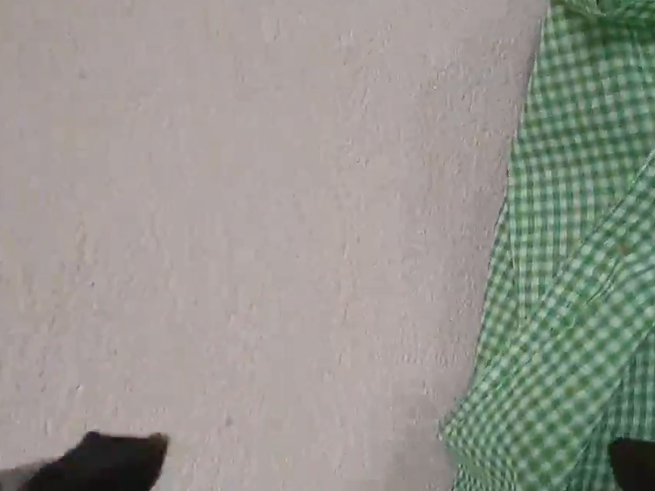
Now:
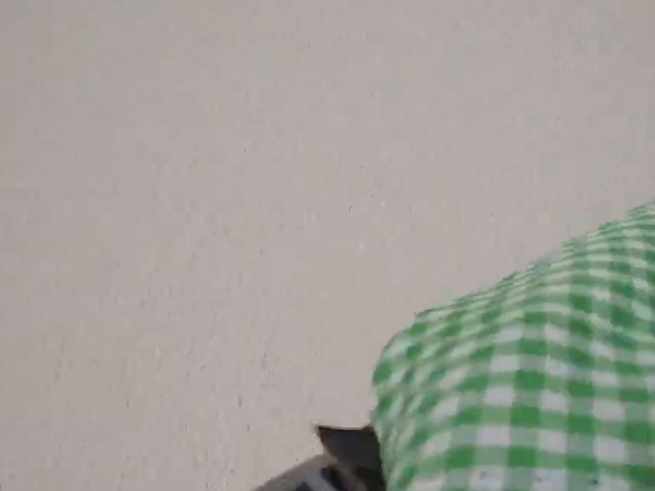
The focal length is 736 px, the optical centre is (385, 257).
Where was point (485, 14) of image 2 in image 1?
out of view
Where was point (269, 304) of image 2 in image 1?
out of view
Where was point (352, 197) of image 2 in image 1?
out of view
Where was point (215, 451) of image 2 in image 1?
out of view
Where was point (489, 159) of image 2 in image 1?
out of view
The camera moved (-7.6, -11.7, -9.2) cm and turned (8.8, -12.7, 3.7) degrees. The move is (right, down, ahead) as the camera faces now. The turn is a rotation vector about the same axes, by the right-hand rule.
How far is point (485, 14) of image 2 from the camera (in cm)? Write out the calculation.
In image 1: out of view, so can't triangulate
Depth by eye ~ 47.1 cm
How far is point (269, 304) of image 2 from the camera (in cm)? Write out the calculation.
In image 1: out of view, so can't triangulate
Depth by eye ~ 38.4 cm
